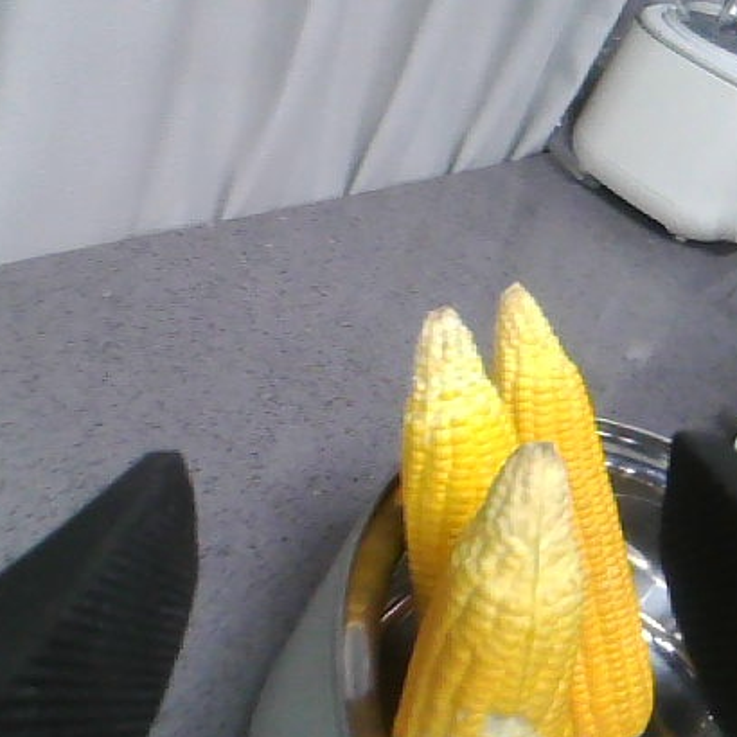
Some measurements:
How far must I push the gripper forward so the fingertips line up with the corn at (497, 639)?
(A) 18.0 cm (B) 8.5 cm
B
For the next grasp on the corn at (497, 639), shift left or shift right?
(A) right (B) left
A
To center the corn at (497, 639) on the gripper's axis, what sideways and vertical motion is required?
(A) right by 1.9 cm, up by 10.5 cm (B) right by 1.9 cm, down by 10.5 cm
B
